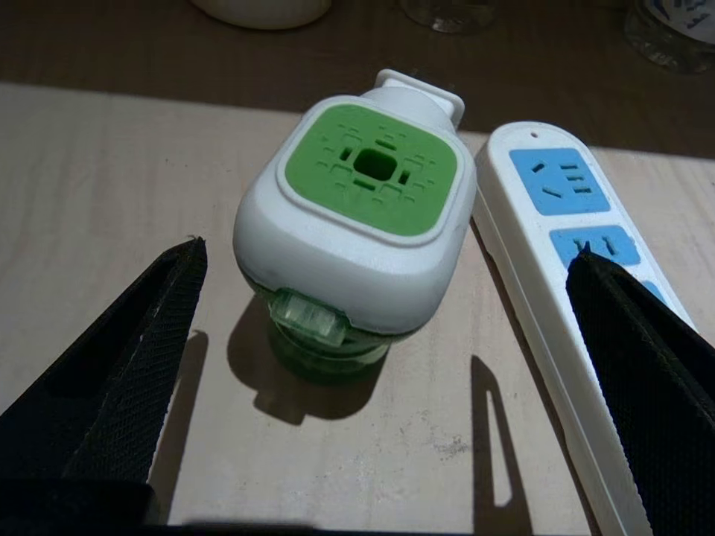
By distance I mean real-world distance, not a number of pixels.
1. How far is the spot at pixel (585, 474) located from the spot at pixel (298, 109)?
Approximately 7.5 in.
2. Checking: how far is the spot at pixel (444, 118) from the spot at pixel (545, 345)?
Just about 3.5 in.
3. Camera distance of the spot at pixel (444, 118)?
5.0 in or so.
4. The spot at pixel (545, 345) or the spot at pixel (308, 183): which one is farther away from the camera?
It's the spot at pixel (545, 345).
